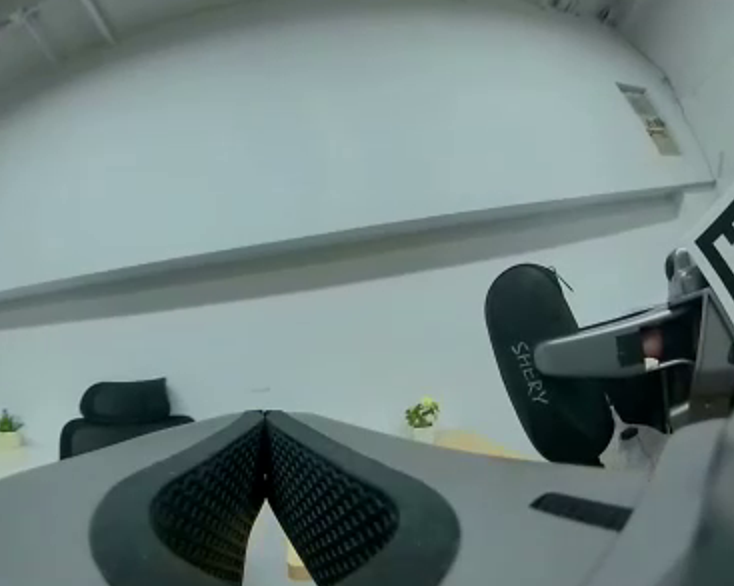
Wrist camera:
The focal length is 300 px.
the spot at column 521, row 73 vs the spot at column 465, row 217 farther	The spot at column 521, row 73
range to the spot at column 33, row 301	86.0 centimeters
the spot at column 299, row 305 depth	111.5 centimeters
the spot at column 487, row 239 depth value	131.4 centimeters
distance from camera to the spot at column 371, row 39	130.3 centimeters
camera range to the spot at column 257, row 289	109.5 centimeters
